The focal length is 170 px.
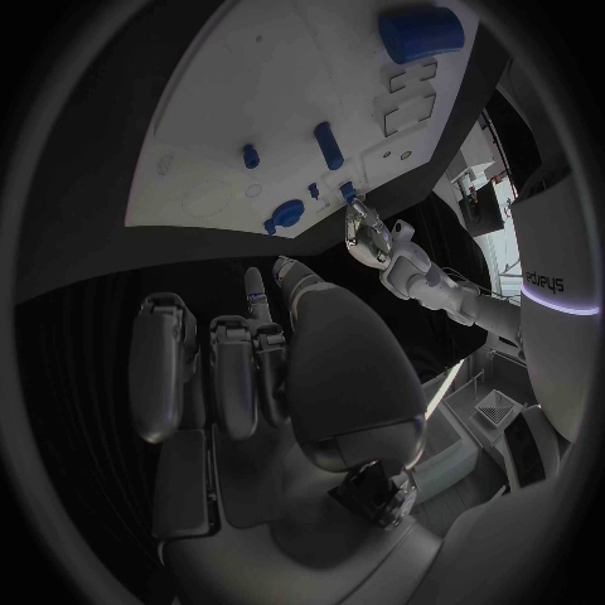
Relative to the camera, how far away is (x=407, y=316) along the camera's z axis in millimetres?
1029

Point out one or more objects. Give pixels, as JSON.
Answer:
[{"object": "board", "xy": [290, 88]}]

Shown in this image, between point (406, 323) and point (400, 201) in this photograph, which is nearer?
point (400, 201)

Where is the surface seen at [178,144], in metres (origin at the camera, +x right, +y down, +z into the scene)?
(-0.087, -0.091, 0.083)

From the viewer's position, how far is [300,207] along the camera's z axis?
11.13 inches

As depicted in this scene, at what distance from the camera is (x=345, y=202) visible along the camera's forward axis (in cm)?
37.2

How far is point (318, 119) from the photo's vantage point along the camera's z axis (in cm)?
11.8

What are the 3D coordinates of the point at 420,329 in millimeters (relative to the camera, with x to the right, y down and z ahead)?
(868, 158, 1015)

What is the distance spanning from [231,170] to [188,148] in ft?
0.217

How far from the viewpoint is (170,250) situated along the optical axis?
0.230m

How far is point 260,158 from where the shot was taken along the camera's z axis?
0.462 feet

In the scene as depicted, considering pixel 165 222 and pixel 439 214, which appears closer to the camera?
pixel 165 222

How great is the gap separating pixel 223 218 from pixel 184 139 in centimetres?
15.1

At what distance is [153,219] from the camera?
0.483ft

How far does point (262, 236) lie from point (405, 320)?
1076 mm

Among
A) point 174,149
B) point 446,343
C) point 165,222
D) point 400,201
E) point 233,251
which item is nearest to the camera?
point 174,149

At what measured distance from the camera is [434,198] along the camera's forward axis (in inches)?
43.68

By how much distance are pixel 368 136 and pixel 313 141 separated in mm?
94
